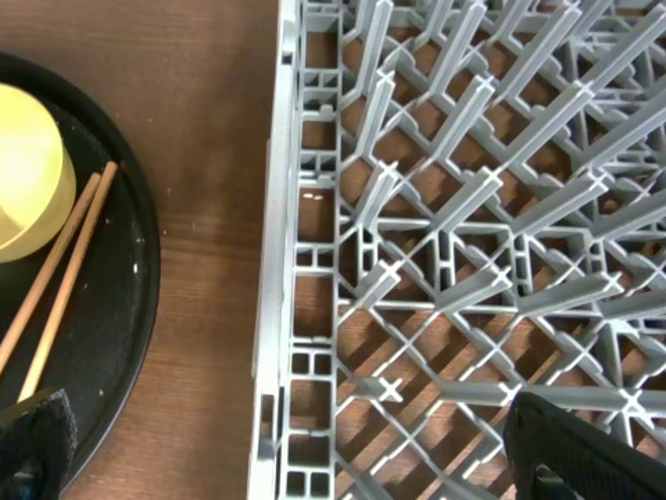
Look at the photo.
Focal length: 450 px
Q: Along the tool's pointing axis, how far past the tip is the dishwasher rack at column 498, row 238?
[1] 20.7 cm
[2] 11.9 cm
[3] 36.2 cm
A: [1] 20.7 cm
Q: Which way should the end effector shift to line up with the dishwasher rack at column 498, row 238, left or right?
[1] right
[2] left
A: [1] right
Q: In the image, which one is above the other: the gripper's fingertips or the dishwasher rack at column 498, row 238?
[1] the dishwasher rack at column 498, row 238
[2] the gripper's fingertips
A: [1] the dishwasher rack at column 498, row 238
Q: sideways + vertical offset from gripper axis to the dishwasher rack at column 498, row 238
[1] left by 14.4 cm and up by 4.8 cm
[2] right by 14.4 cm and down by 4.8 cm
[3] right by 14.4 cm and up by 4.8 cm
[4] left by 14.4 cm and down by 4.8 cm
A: [2] right by 14.4 cm and down by 4.8 cm
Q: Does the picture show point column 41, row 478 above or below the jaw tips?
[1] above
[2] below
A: [2] below
